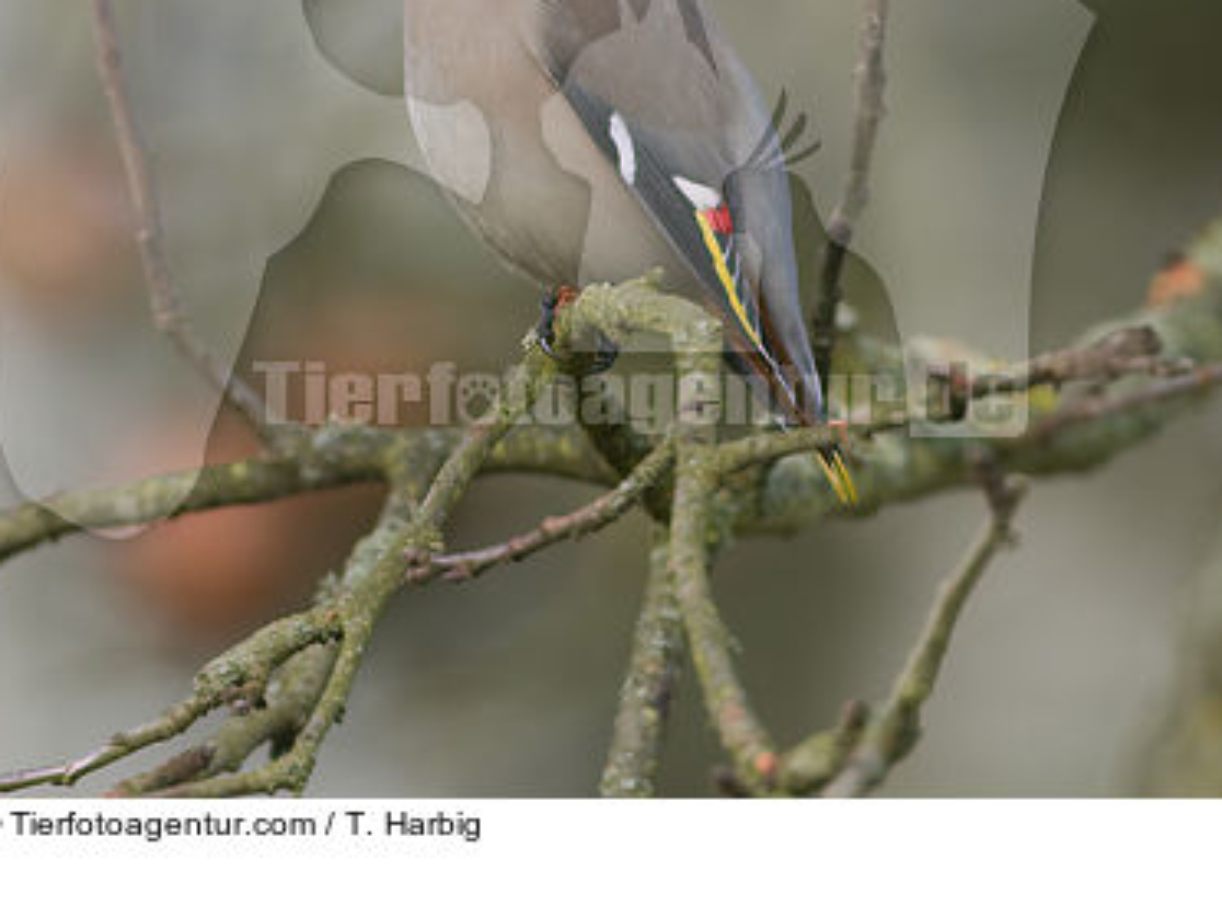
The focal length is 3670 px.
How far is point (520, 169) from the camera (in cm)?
86.7
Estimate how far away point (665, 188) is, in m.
0.857
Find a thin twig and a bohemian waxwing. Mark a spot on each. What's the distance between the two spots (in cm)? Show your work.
Thin twig: pixel (924, 658), depth: about 78.5 cm
Bohemian waxwing: pixel (589, 80), depth: about 86.3 cm
Offset in the image plane: about 14.4 cm
Depth offset = 86.3 - 78.5 = 7.8 cm
Distance = sqrt(offset in the image plane^2 + depth offset^2) = sqrt(14.4^2 + 7.8^2) = 16.4 cm
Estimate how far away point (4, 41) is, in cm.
96.9
